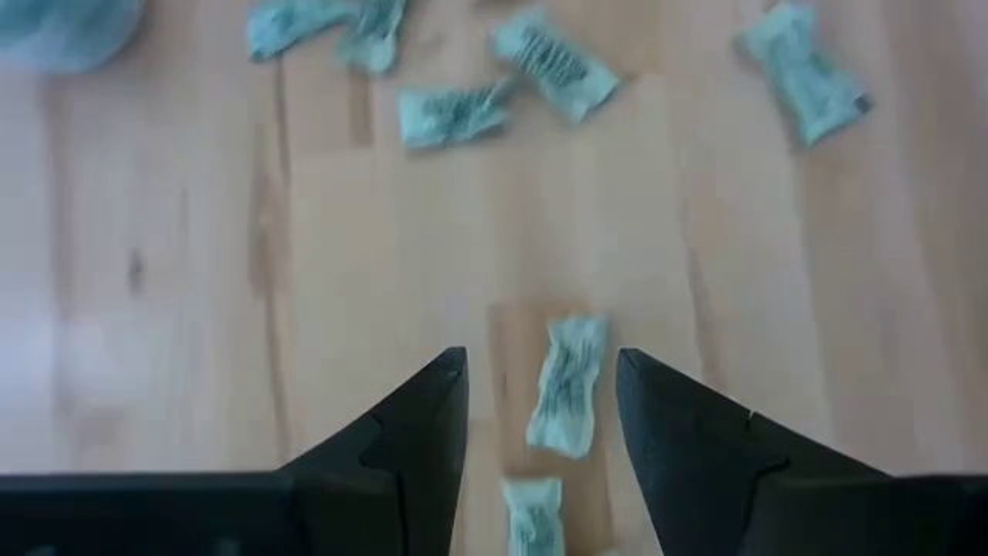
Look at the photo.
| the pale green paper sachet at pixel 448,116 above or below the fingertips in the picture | above |
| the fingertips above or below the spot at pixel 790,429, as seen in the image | above |
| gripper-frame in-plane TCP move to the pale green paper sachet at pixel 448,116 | 3 centimeters to the left, 5 centimeters up |
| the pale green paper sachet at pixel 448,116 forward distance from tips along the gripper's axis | 13 centimeters |
